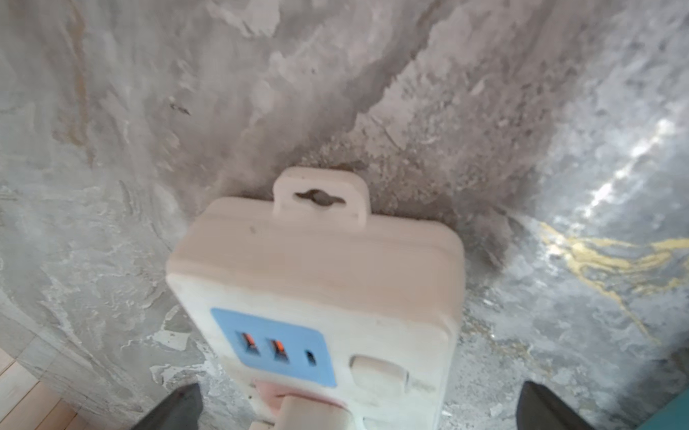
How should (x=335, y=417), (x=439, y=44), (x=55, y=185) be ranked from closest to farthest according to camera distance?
(x=439, y=44)
(x=335, y=417)
(x=55, y=185)

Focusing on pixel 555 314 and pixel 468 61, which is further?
pixel 555 314

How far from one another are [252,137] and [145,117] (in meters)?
0.03

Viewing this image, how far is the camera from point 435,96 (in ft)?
0.24

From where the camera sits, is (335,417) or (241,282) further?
(335,417)

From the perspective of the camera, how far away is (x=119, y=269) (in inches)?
6.68

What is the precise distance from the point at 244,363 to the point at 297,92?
80 millimetres

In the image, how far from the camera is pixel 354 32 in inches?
2.73

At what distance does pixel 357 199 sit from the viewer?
85 mm

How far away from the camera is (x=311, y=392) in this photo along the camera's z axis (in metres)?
0.11

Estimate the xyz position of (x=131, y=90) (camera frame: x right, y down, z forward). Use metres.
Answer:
(-0.058, -0.032, 0.096)

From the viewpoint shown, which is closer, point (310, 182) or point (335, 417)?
point (310, 182)

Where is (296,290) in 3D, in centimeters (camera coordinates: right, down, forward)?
(-1.1, 1.6, 7.9)

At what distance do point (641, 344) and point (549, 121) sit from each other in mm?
82

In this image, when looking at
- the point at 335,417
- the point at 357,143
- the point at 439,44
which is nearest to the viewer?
the point at 439,44

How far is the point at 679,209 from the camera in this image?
72 mm

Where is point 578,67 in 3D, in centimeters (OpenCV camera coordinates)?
(4.4, -2.6, 6.1)

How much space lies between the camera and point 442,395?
9.1 centimetres

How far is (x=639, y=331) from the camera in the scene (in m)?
0.10

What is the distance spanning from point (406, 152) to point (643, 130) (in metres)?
0.05

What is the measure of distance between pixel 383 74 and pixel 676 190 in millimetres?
67

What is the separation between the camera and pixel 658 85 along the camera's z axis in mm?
59
